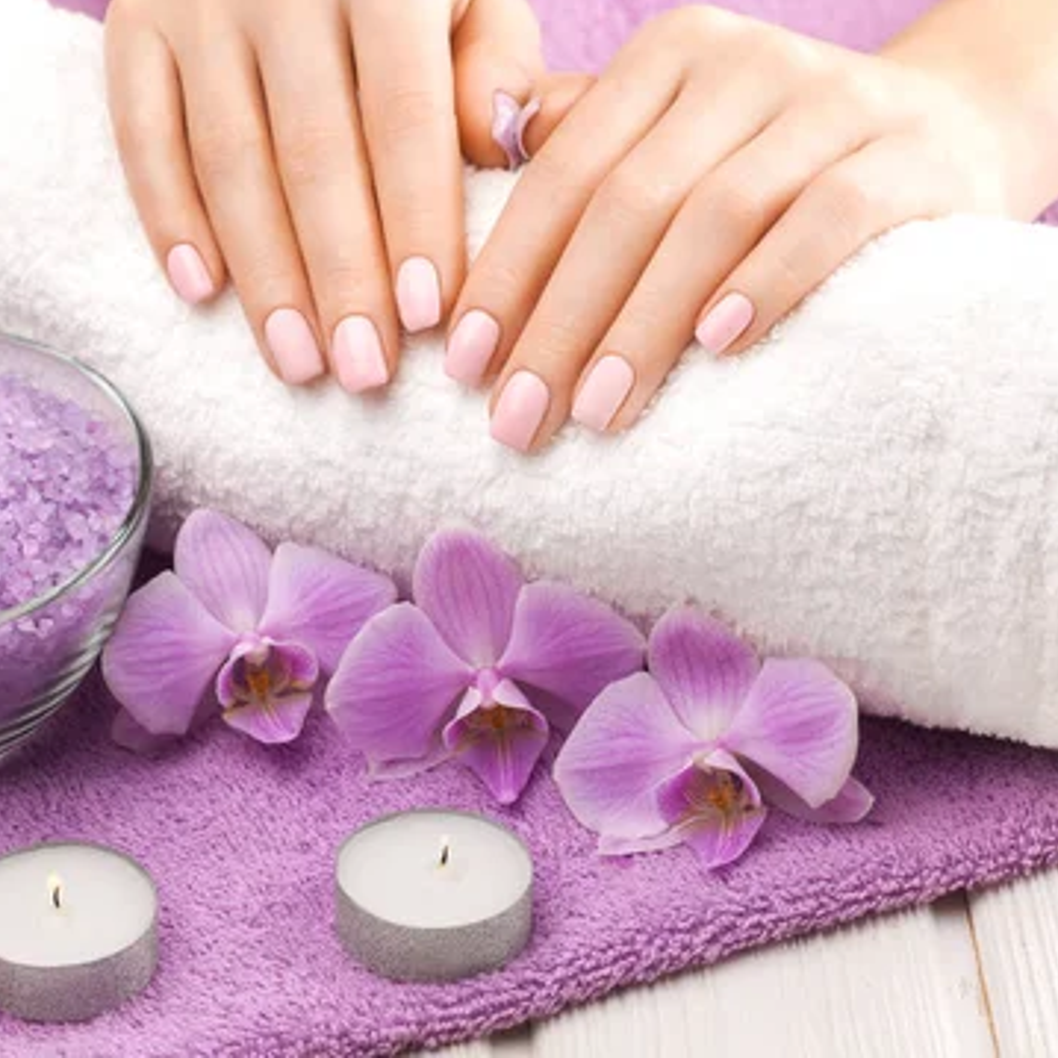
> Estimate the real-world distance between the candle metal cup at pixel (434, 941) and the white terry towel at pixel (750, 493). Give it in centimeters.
That's roughly 11.0cm.
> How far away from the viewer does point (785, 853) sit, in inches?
About 31.1in from the camera.
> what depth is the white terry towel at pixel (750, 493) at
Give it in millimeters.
About 783mm from the camera.
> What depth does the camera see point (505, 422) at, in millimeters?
Somewhere near 799mm.
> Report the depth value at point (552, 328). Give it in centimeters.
Maybe 80.1cm.
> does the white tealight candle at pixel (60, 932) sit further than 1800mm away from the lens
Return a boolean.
false
